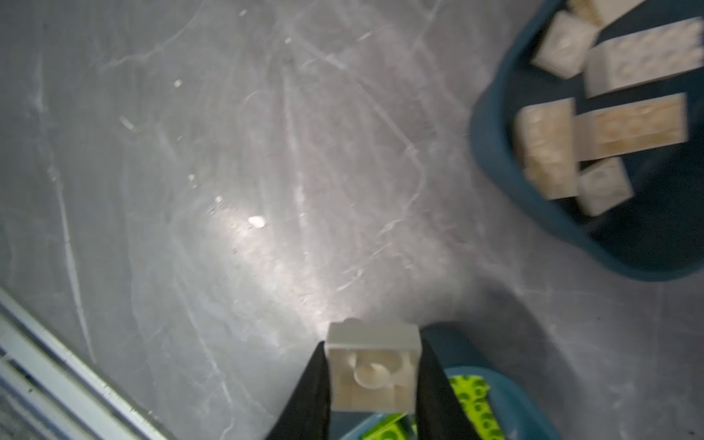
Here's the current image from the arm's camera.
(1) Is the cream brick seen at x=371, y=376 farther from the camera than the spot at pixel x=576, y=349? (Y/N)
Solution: N.
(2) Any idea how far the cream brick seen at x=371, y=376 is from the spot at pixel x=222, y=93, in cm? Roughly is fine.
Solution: 22 cm.
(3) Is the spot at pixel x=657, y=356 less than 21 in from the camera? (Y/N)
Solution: Y.
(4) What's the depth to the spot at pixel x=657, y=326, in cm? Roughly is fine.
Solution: 21 cm.
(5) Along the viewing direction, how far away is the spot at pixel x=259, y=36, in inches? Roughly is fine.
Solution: 8 in.
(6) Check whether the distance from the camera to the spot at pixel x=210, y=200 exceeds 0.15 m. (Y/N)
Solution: Y.
